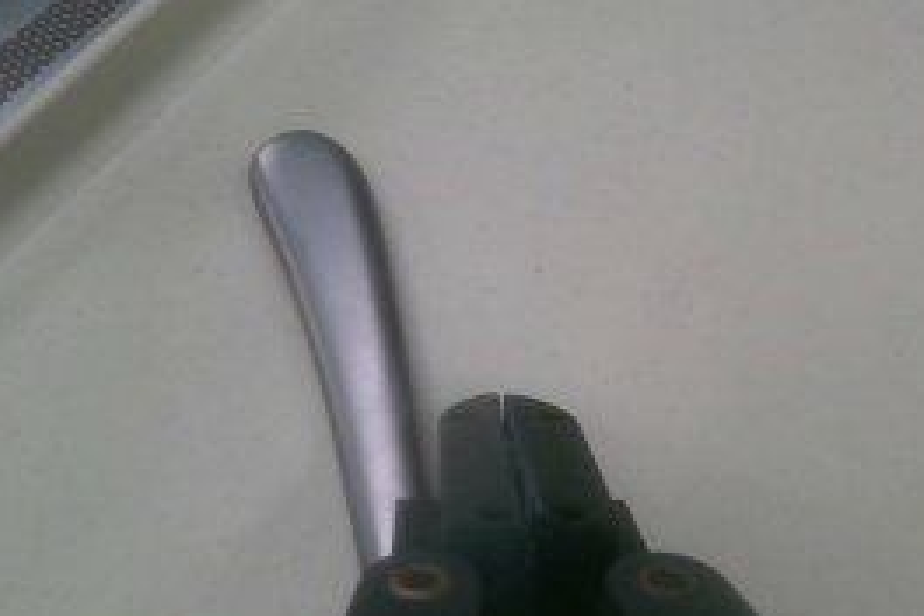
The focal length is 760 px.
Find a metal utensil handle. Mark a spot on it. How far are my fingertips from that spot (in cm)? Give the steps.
Where the fingertips would meet: at (492, 463), depth ≈ 11.4 cm
Metal utensil handle: at (341, 292), depth ≈ 12.2 cm
Forward = object depth − fingertip depth = 12.2 − 11.4 = 0.8 cm
Right of the fingertips ≈ -2.3 cm
Down from the fingertips ≈ -2.7 cm
Distance = √(forward² + right² + down²) = √(0.8² + (-2.3)² + (-2.7)²) = 3.6 cm
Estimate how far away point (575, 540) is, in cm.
7.6
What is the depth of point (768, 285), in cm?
12.6
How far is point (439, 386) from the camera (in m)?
0.120
